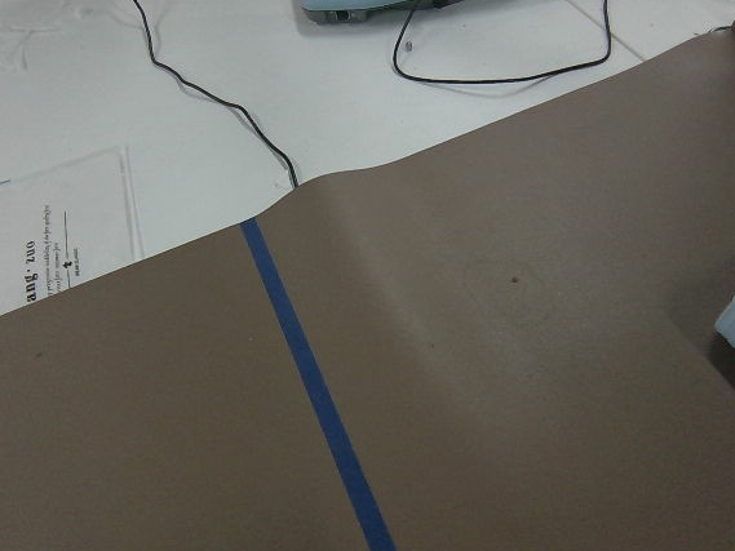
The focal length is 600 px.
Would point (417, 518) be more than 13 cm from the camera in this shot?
yes

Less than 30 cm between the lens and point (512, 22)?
no

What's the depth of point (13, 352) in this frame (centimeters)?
33.9 cm

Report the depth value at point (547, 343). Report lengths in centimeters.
30.1 cm

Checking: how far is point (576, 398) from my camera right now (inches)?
11.1 in

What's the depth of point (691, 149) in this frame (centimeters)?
36.6 cm

